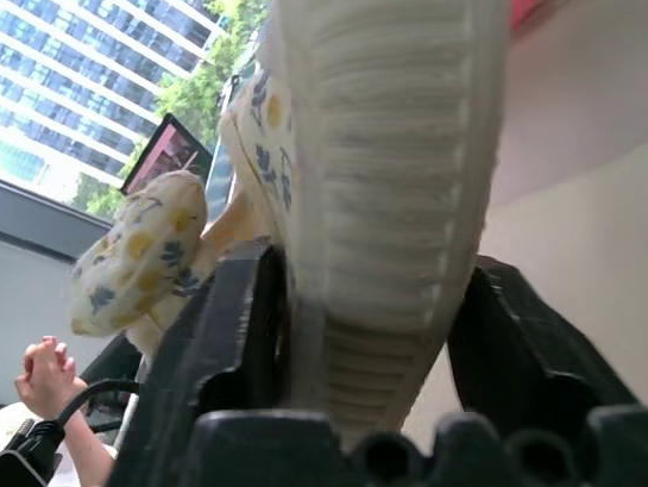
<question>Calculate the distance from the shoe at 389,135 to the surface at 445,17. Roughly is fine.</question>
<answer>about 0.02m</answer>
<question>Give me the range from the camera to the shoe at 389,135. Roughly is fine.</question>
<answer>about 0.06m</answer>
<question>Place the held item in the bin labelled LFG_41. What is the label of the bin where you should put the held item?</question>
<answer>LFG_41</answer>
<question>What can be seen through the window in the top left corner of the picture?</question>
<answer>It is a tall building with rows of windows, with green trees in front of it.</answer>
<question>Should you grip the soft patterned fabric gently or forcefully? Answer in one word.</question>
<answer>Gently</answer>
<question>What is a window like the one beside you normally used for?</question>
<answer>Letting in daylight</answer>
